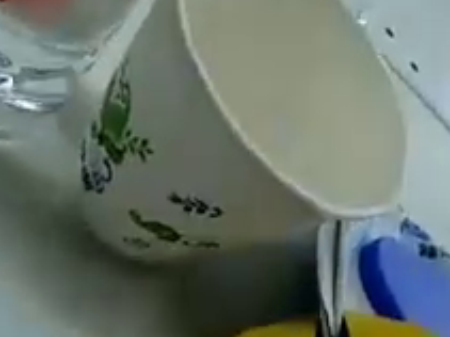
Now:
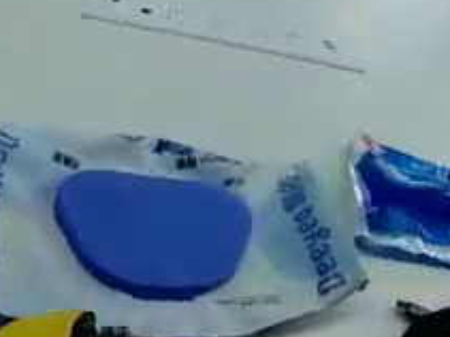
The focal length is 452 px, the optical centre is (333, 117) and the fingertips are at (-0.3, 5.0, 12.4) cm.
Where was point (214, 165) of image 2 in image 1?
[447, 261]
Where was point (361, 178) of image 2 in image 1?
out of view
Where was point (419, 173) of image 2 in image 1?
out of view
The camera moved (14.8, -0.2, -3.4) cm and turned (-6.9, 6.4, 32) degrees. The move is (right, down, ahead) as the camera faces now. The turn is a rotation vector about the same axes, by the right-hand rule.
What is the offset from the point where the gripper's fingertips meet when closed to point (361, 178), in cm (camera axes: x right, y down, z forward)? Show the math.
Match in image 1: out of view, so can't triangulate
Depth by eye ~ 30.6 cm
Right of the camera = (x - centre x) * depth / focal length = (361 - 333) * 30.6 / 452 = 1.9 cm
Down from the camera = (y - centre y) * depth / focal length = (178 - 117) * 30.6 / 452 = 4.1 cm
From the fingertips = (right, down, depth) - fingertips = (1.9, 4.1, 30.6) - (-0.3, 5.0, 12.4) = (2.2, -0.9, 18.2) cm
Would closing now pinch that exact spot? no
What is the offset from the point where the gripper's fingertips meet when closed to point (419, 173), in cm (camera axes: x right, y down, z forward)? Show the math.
Match in image 1: out of view, so can't triangulate
Depth by eye ~ 35.6 cm
Right of the camera ~ 6.9 cm
Down from the camera ~ 4.5 cm
From the fingertips = (right, down, depth) - fingertips = (6.9, 4.5, 35.6) - (-0.3, 5.0, 12.4) = (7.2, -0.5, 23.2) cm
Would closing now pinch that exact spot? no
